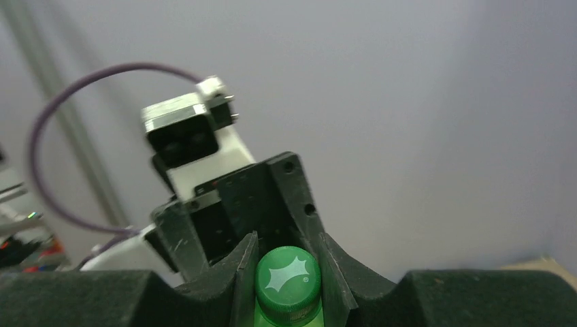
Q1. Has point x=397, y=132 got more than 100 centimetres of space between it and the camera? Yes or no?
A1. No.

Q2. Say whether point x=260, y=190 is located less than 30 centimetres from the camera that shot this. Yes or no?
A2. Yes.

Q3. As seen in the photo, which lies farther from the camera: point x=226, y=52 or point x=262, y=164?
A3. Point x=226, y=52.

Q4. Guess how far point x=24, y=167 is from the lens. In centimetres, please.
A4. About 73.9 centimetres.

Q5. Quick one: depth of point x=452, y=208 in centimetres?
A5. About 72.1 centimetres.

